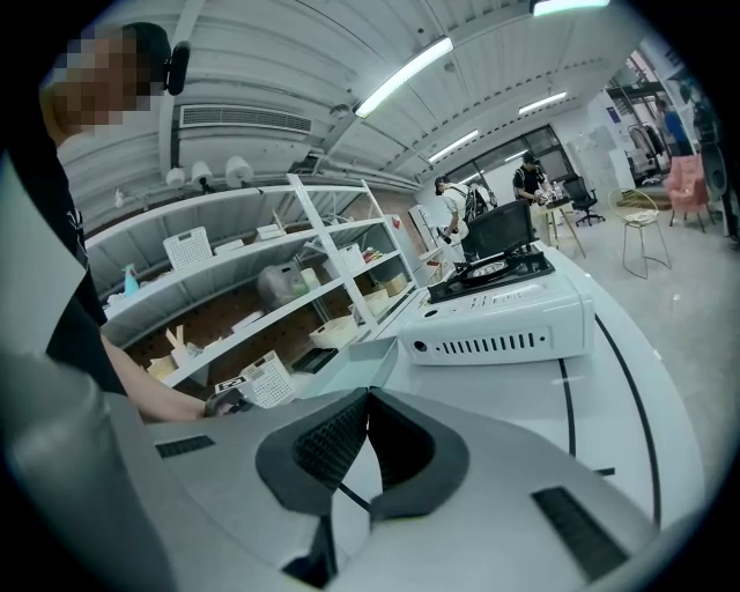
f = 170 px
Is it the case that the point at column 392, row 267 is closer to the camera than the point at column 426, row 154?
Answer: yes
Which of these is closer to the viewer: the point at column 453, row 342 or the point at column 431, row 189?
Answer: the point at column 453, row 342
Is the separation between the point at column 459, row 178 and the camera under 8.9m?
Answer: yes
